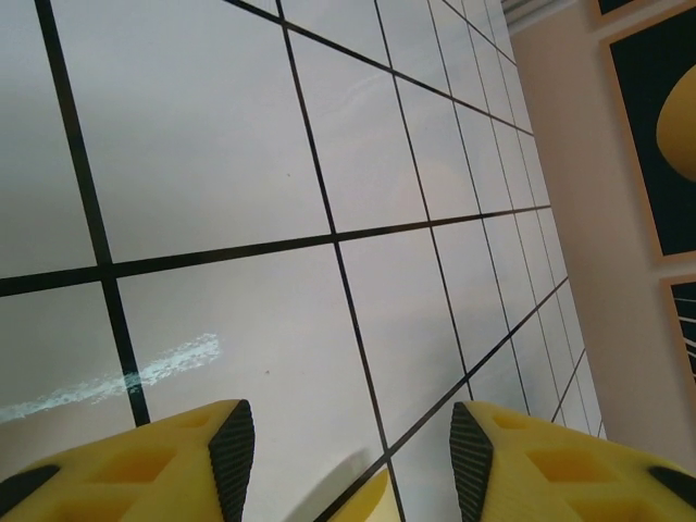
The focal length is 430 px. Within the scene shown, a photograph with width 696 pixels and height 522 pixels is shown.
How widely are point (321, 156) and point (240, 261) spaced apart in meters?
0.073

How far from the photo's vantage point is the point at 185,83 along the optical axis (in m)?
0.144

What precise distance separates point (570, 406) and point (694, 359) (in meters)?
0.260

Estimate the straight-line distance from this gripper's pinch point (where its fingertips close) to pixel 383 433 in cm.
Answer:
10.8

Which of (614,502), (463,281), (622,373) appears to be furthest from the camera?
(622,373)

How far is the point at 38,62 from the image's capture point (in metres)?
0.109

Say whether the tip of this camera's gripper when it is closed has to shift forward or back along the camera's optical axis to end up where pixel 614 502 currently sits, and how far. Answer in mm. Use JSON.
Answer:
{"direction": "back", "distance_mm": 37}

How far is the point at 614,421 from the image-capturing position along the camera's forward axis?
0.633 meters

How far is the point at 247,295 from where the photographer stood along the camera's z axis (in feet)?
0.483

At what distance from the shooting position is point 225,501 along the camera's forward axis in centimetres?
7.7

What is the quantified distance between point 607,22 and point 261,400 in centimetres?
70.7

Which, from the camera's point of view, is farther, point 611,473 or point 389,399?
point 389,399

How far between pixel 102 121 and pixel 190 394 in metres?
0.081

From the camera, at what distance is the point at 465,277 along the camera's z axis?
0.992 ft

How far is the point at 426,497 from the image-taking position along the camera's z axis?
0.210m

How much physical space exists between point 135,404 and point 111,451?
0.047 meters

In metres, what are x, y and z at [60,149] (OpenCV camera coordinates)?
(-0.073, -0.029, 0.109)

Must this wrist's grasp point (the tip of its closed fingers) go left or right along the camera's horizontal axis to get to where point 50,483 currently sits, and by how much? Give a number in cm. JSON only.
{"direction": "left", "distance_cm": 4.3}

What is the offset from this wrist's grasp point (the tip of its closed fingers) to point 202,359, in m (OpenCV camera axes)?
(-0.045, -0.005, 0.036)

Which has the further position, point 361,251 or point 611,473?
point 361,251

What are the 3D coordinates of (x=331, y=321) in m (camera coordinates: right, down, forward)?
(-0.006, 0.024, 0.179)

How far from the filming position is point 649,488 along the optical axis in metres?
0.058

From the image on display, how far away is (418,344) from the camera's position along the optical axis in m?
0.232

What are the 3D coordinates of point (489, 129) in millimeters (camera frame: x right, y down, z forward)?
(142, -132, 424)

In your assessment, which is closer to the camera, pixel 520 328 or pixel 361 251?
pixel 361 251

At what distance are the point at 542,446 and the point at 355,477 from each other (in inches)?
4.74

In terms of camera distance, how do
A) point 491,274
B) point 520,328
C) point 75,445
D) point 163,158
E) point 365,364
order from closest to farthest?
point 75,445
point 163,158
point 365,364
point 491,274
point 520,328
